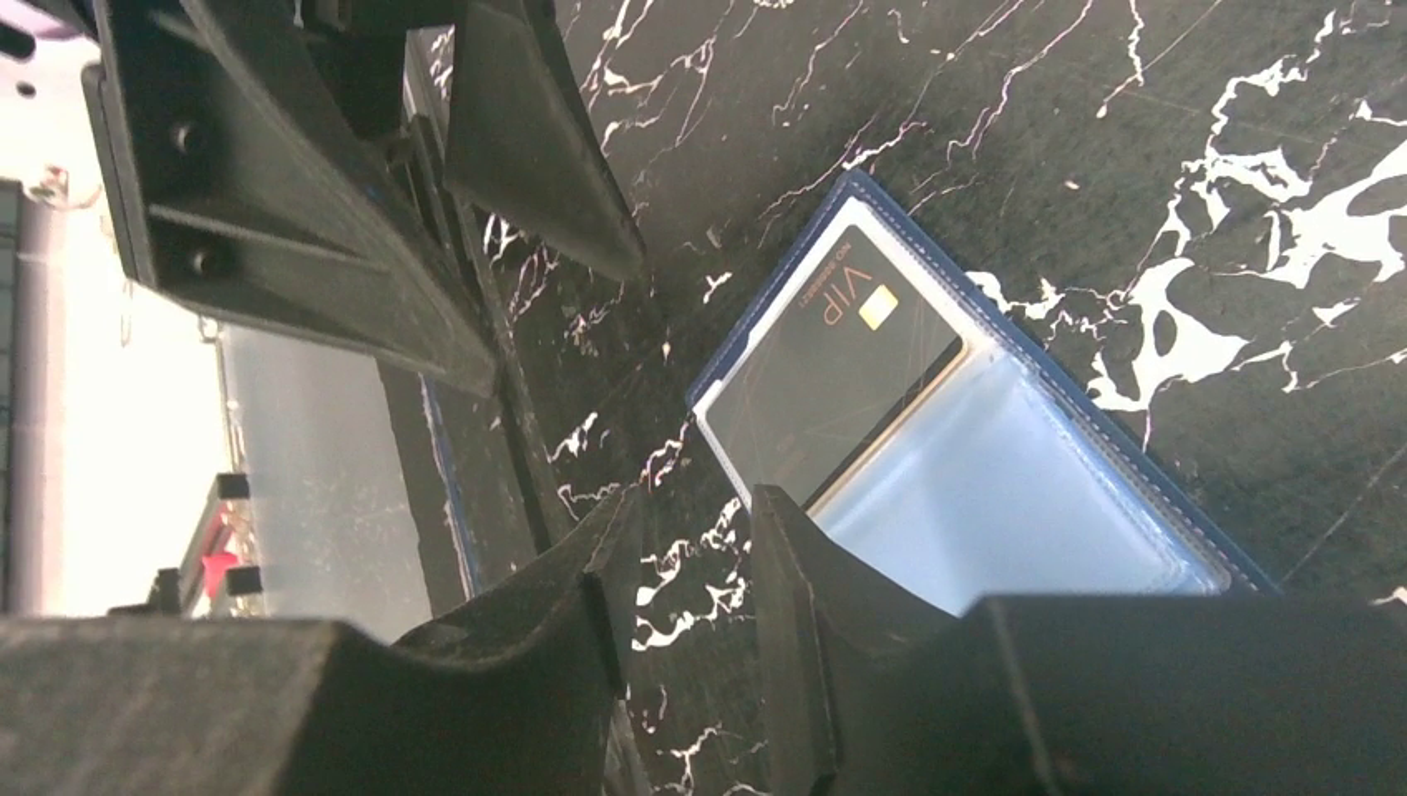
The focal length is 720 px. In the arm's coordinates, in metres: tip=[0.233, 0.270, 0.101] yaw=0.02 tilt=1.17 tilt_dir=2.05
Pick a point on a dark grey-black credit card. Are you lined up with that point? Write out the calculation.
Dark grey-black credit card: pixel (856, 347)
Where the gripper would land, going straight down: (868, 485)
Offset right in the image: about -0.002 m
Offset up in the image: about 0.040 m
Image right, in the arm's axes = (cos(yaw), sin(yaw)) = (cos(0.02), sin(0.02)) = (1.000, 0.020)
Image up, in the arm's axes = (-sin(yaw), cos(yaw)) = (-0.020, 1.000)
Move = offset right * image right + offset up * image up = -0.002 * (1.000, 0.020) + 0.040 * (-0.020, 1.000) = (-0.003, 0.040) m
Target = tip + move = (0.233, 0.270) + (-0.003, 0.040) = (0.230, 0.310) m
Length of the move = sqrt((-0.003)^2 + 0.040^2) = 0.040 m
Lined up (within 0.02 m)? 0.040 >= 0.02, so no
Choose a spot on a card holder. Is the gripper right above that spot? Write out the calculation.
Card holder: pixel (1004, 498)
Where the gripper would land, going straight down: (868, 485)
Offset right in the image: about 0.040 m
Offset up in the image: about -0.003 m
Image right, in the arm's axes = (cos(yaw), sin(yaw)) = (cos(0.02), sin(0.02)) = (1.000, 0.020)
Image up, in the arm's axes = (-sin(yaw), cos(yaw)) = (-0.020, 1.000)
Move = offset right * image right + offset up * image up = 0.040 * (1.000, 0.020) + (-0.003) * (-0.020, 1.000) = (0.040, -0.002) m
Target = tip + move = (0.233, 0.270) + (0.040, -0.002) = (0.273, 0.268) m
Length of the move = sqrt(0.040^2 + (-0.002)^2) = 0.040 m
Lined up (within 0.02 m)? 0.040 >= 0.02, so no
